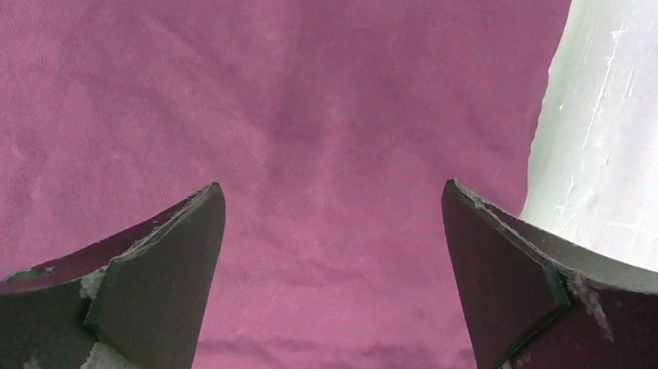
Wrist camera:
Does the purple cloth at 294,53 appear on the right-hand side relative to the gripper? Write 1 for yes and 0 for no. 0
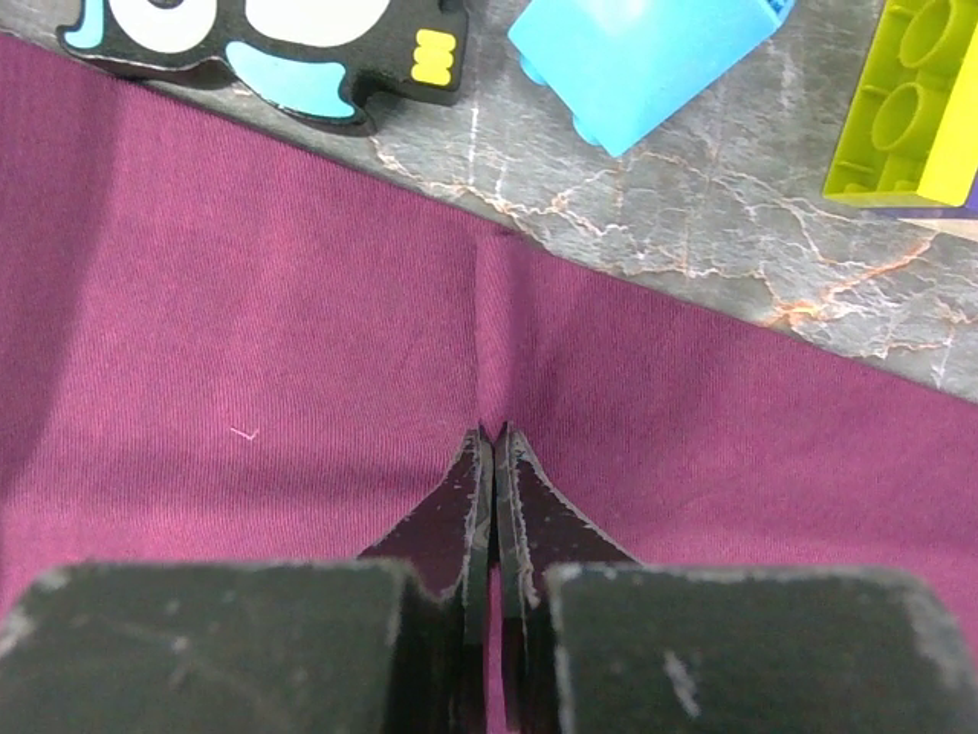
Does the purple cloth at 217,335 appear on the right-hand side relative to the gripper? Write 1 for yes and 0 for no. 0
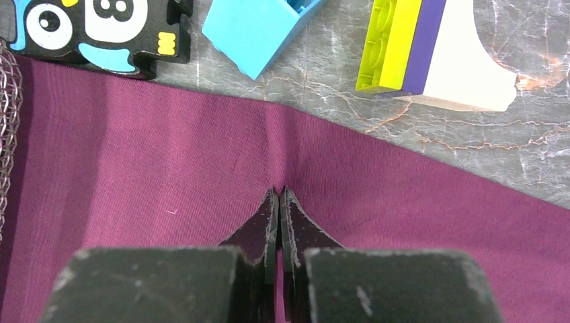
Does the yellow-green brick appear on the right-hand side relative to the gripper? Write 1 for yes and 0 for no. 1
